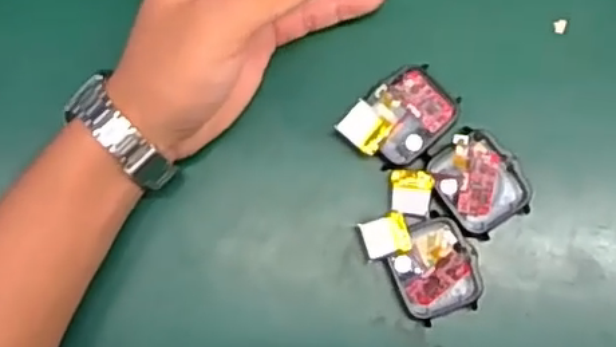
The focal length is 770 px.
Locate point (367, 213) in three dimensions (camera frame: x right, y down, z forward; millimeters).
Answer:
(28, 20, 375)

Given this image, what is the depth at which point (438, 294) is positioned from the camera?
14.24 inches

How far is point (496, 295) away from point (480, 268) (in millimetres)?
15

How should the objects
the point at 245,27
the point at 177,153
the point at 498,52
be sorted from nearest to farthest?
1. the point at 245,27
2. the point at 177,153
3. the point at 498,52

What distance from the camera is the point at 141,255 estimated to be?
1.197 ft

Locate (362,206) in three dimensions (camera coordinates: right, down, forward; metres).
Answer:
(0.026, 0.016, 0.376)

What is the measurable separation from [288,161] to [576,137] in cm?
13.9

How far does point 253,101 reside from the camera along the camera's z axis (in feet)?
1.25

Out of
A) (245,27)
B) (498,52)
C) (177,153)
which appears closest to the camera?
(245,27)

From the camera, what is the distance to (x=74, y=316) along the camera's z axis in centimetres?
35.4

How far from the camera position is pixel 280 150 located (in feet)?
1.25

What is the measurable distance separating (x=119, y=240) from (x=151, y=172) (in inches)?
1.77

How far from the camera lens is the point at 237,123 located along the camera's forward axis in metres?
0.38

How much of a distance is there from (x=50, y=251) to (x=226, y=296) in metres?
0.09

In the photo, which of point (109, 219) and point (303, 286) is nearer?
point (109, 219)

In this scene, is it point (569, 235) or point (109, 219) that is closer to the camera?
point (109, 219)

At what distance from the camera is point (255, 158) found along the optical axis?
0.38 metres

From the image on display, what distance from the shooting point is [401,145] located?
0.38 metres

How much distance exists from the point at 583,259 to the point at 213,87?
19.3 centimetres

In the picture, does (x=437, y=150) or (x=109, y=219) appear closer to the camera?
(x=109, y=219)

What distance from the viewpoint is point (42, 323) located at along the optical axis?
1.091ft

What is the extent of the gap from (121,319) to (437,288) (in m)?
0.15

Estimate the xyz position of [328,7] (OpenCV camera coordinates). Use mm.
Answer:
(9, -79, 373)
